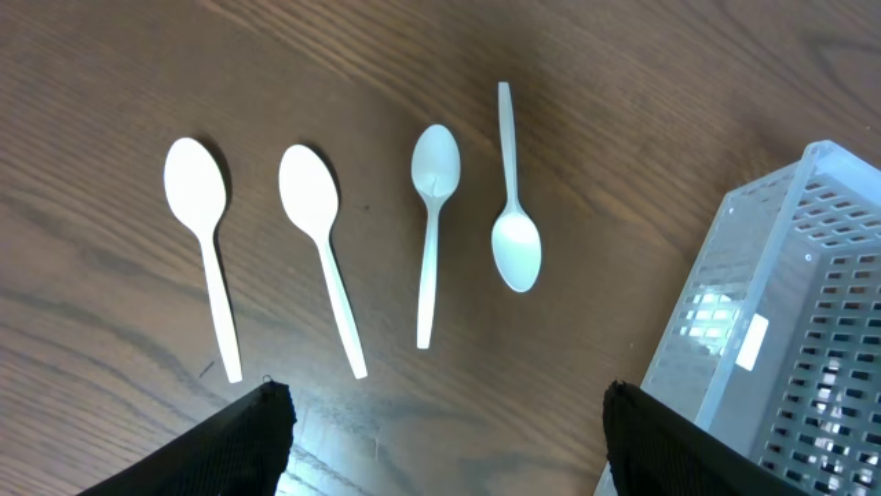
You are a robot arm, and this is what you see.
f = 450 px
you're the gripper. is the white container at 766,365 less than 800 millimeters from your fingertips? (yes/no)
Yes
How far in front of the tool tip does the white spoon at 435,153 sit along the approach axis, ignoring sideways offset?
268 millimeters along the approach axis.
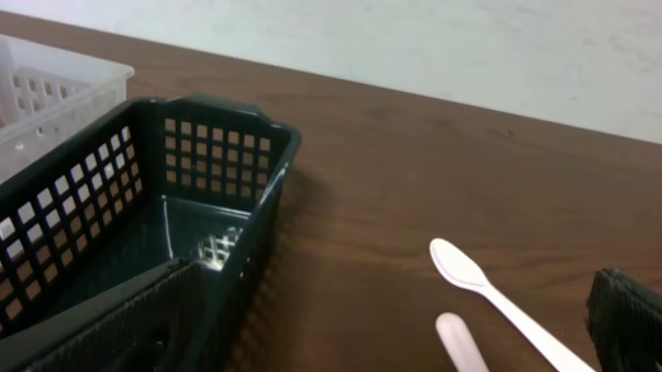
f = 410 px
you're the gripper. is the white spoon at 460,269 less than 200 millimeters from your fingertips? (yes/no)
No
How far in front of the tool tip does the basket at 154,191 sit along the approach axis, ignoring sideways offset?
205 millimeters along the approach axis.
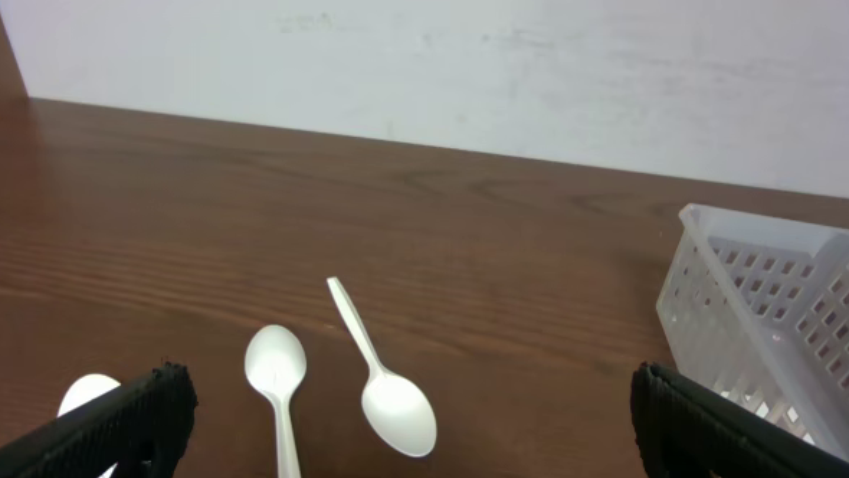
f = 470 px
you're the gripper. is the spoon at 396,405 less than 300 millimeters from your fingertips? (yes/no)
Yes
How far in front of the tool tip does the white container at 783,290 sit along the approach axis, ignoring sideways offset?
225 millimeters along the approach axis.
